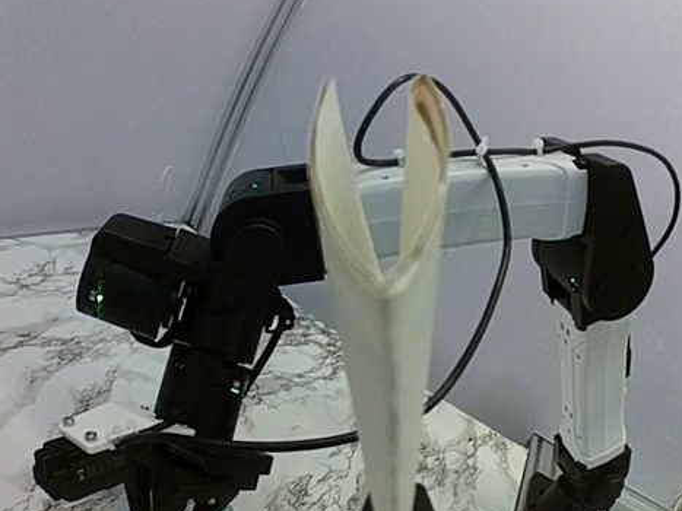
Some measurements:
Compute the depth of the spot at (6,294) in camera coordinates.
18.7 inches

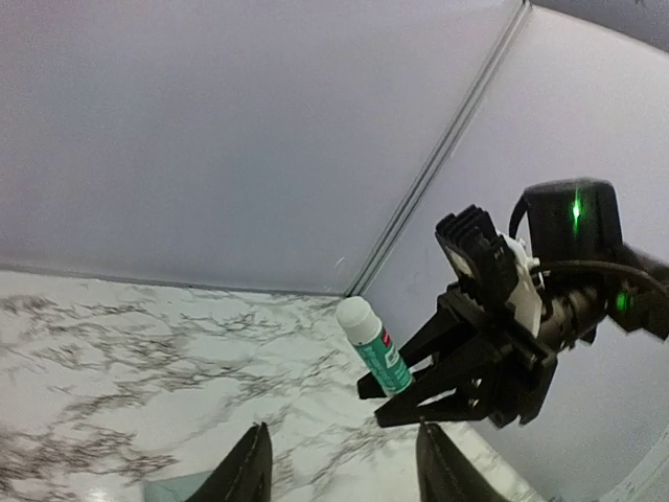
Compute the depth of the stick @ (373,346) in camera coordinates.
6.7 inches

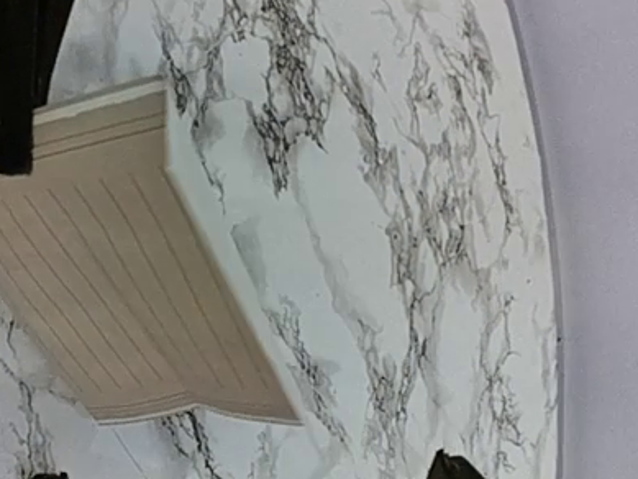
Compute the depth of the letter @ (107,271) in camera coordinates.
8.4 inches

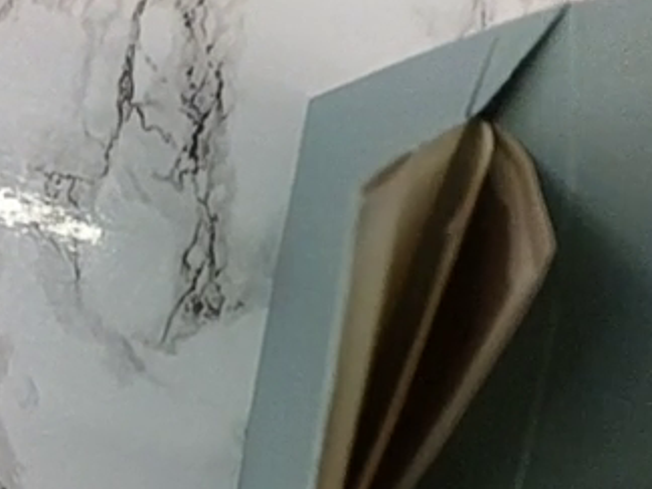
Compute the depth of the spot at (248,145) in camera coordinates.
7.1 inches

